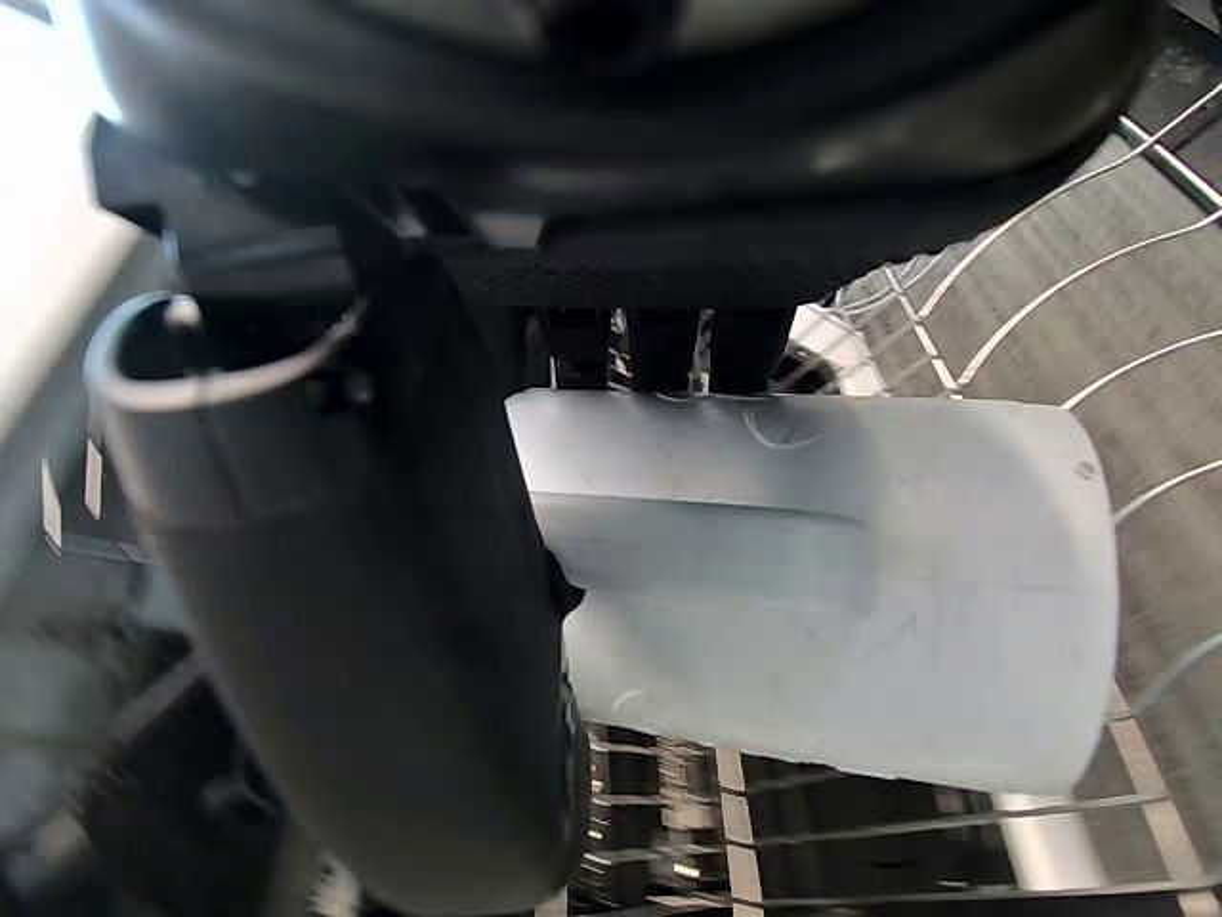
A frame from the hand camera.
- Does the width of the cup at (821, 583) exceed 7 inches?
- No.
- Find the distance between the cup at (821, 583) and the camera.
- About 3.7 inches.
